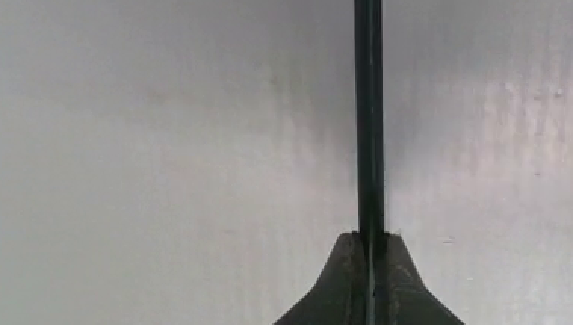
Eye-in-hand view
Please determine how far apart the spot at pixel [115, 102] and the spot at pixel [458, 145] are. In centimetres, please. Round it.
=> 8
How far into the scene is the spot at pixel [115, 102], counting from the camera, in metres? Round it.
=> 0.16
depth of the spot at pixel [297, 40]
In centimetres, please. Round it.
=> 14
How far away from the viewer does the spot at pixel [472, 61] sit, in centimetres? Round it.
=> 14
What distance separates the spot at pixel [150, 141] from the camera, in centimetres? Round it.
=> 16
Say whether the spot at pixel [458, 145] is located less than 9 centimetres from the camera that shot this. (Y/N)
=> N.
